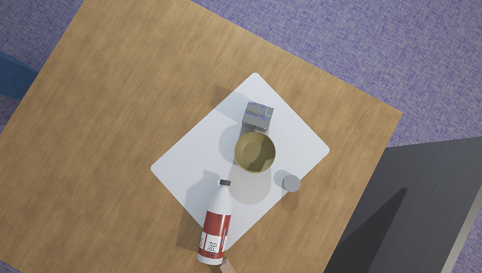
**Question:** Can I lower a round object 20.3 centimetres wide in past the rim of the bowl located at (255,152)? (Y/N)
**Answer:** N

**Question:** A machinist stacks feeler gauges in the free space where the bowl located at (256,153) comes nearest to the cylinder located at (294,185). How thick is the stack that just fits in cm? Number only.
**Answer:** 5.4

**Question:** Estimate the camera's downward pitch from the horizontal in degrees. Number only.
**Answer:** 84

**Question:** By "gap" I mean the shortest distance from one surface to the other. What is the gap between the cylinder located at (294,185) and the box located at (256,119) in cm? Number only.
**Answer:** 13.8

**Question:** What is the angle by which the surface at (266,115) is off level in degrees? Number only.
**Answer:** 0

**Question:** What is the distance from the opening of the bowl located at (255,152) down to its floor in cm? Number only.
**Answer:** 3.4

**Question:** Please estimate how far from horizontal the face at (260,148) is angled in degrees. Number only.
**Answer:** 1

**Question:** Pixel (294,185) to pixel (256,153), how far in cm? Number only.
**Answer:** 13.7

